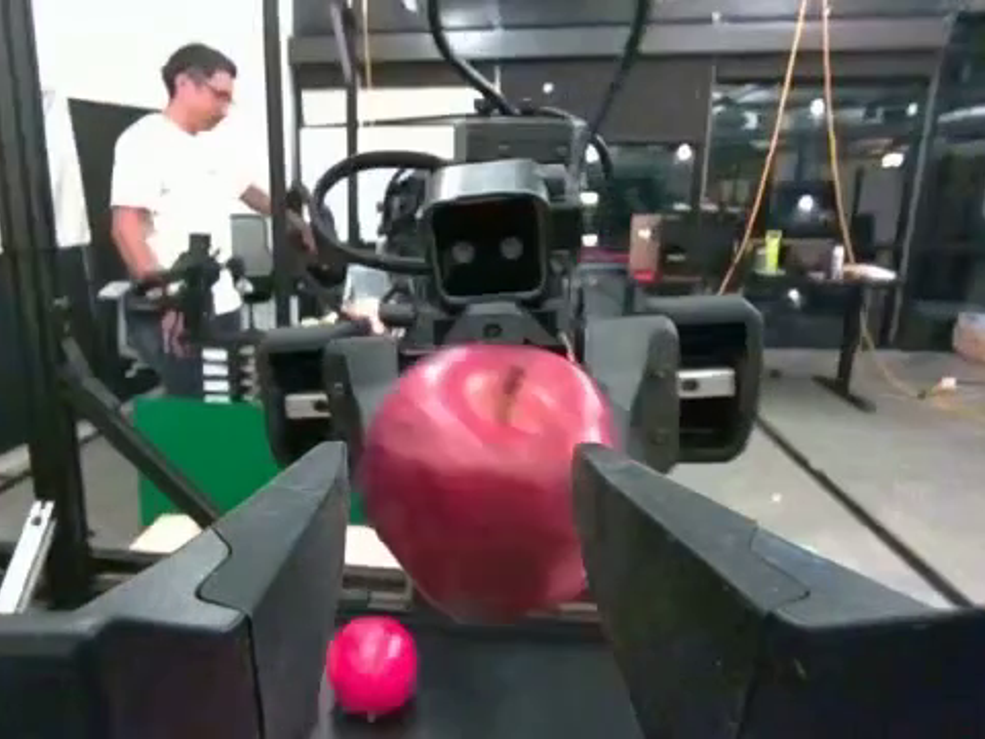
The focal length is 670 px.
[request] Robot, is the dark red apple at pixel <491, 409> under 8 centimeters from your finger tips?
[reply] yes
